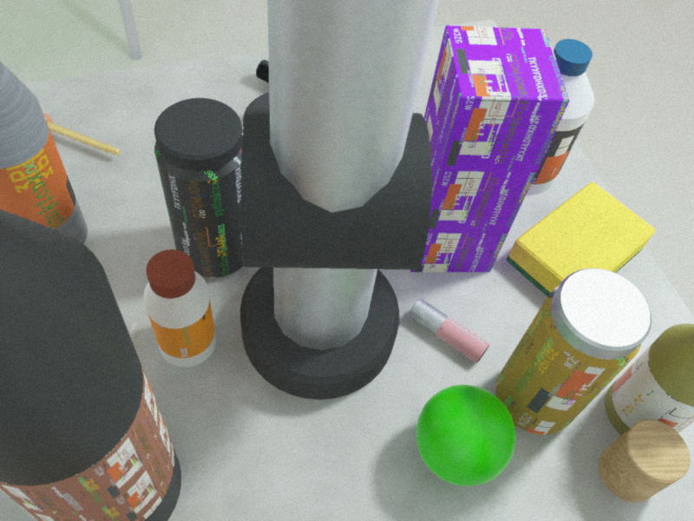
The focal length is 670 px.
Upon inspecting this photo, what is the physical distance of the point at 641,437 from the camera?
45.0 cm

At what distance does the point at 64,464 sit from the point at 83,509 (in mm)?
64

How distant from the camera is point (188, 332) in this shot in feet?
1.523

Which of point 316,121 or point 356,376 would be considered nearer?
point 316,121

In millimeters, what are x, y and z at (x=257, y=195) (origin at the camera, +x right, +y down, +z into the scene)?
(-46, -33, 345)

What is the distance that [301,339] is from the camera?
1.563ft

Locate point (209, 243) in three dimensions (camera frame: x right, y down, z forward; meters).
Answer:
(-0.103, -0.013, 0.506)

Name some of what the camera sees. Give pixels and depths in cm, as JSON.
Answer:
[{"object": "box", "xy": [487, 139], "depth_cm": 44.2}, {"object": "jar", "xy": [572, 349], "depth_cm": 40.1}, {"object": "cylinder", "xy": [644, 461], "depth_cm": 44.1}, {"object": "battery", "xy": [448, 330], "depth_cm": 52.2}]

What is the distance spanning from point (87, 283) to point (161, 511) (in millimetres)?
222

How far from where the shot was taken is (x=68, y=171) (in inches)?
23.71

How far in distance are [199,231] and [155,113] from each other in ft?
0.701

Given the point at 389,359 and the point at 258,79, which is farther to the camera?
the point at 258,79

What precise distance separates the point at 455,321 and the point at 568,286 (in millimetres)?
134

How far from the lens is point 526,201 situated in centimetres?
62.6

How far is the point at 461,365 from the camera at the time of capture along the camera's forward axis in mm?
525

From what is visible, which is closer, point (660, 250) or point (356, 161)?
point (356, 161)

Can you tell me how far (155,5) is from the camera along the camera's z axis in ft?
5.910

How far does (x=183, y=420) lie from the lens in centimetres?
48.2
